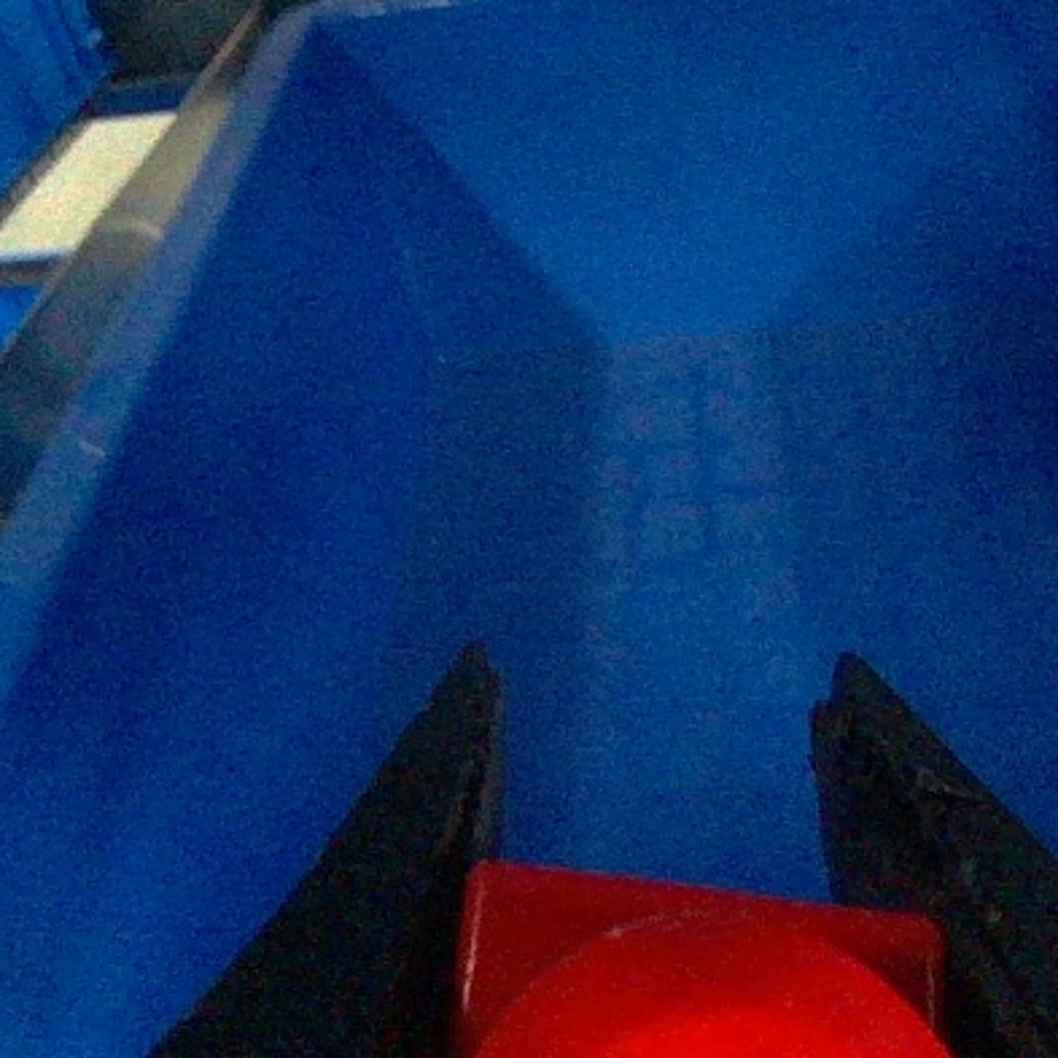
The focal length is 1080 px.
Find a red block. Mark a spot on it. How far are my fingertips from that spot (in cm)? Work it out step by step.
Where the fingertips would meet: pixel (650, 678), depth ≈ 10.1 cm
Red block: pixel (698, 981), depth ≈ 6.6 cm
Ahead = object depth − fingertip depth = 6.6 − 10.1 = -3.5 cm
Right of the fingertips ≈ 0.0 cm
Down from the fingertips ≈ 1.1 cm
Total distance = √(ahead² + right² + down²) = √((-3.5)² + 0.0² + 1.1²) = 3.7 cm
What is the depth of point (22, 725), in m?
0.198
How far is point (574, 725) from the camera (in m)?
0.359
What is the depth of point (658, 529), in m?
0.416
